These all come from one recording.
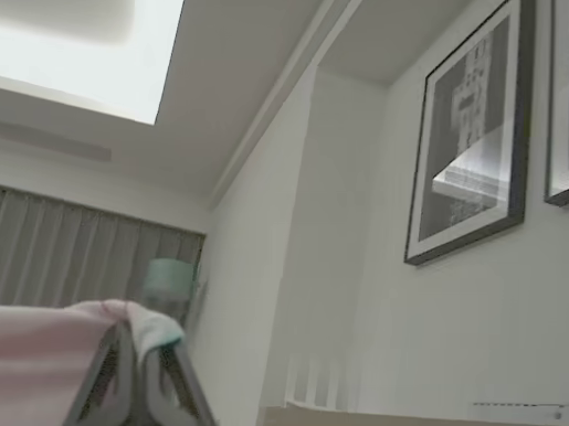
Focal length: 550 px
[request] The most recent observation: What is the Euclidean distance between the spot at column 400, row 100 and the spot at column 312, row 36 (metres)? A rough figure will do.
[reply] 0.4
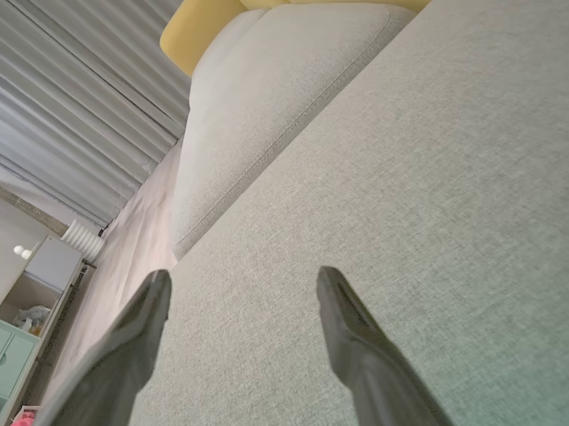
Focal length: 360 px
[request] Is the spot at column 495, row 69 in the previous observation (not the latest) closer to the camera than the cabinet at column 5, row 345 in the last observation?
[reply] yes
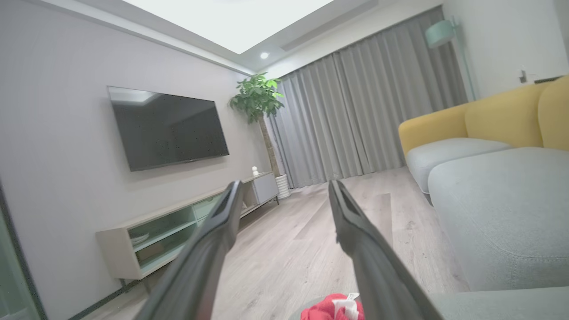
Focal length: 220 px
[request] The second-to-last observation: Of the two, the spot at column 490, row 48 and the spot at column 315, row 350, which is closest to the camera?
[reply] spot at column 315, row 350
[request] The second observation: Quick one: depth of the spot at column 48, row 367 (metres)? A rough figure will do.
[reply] 2.2
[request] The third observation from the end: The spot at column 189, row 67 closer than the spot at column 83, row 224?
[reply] yes
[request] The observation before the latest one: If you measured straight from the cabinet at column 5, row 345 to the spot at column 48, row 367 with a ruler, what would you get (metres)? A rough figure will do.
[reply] 0.4
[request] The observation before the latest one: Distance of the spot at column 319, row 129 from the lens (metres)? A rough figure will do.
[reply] 0.4
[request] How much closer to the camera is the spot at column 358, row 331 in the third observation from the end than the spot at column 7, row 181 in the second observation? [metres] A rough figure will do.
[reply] 1.5
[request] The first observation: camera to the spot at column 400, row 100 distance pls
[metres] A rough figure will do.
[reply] 2.1
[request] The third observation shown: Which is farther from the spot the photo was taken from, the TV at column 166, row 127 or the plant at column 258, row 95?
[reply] plant
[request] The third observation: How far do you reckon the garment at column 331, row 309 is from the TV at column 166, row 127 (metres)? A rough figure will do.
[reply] 2.2
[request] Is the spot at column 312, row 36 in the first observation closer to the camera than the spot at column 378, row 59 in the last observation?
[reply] yes
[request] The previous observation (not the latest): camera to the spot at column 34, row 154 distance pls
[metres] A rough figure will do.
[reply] 3.4
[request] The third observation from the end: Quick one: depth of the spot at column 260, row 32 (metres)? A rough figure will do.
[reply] 2.4
